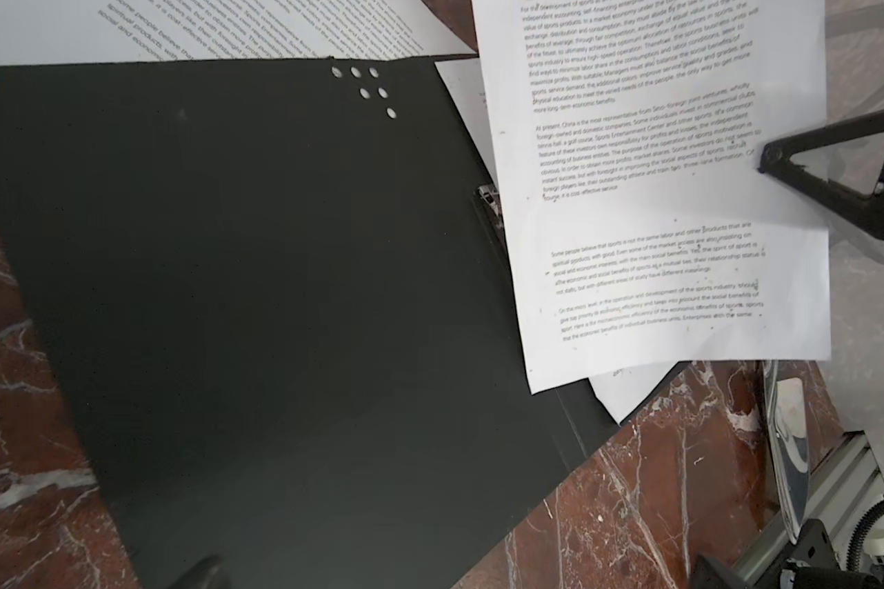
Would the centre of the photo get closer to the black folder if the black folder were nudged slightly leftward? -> No.
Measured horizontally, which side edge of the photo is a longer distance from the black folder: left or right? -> Right.
